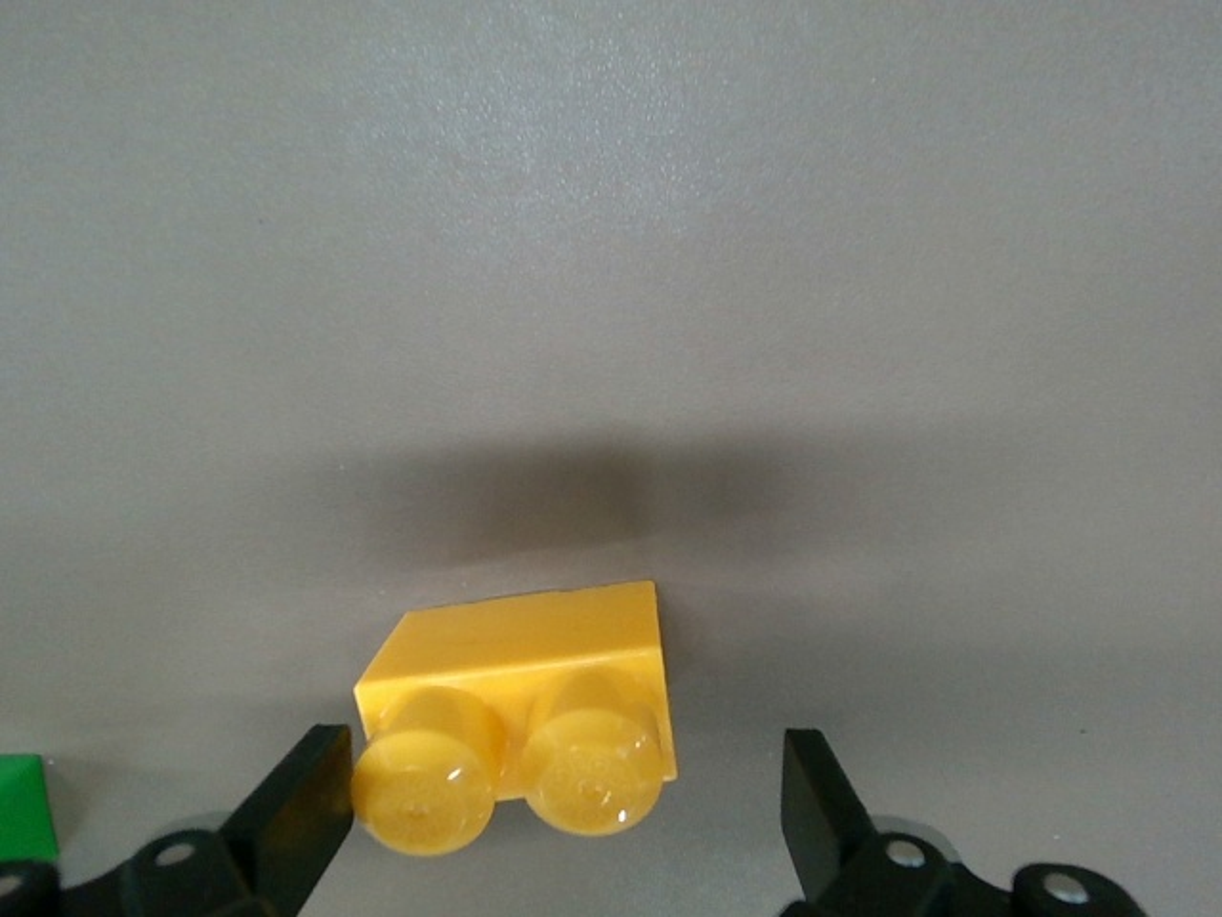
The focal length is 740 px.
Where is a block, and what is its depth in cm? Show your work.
Position in the image: (527, 698)
Edge pixels: (369, 738), (666, 702)
Apparent span = √((666 − 369)² + (738 − 702)²) = 299 px
True span ≈ 5.6 cm
Distance = focal length × true span ÷ apparent span = 740 × 5.6 ÷ 299 = 13.9 cm
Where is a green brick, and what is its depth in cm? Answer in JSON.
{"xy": [35, 835], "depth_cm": 18.9}
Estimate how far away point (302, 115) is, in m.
0.16
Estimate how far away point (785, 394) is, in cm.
17.0
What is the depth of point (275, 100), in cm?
15.6
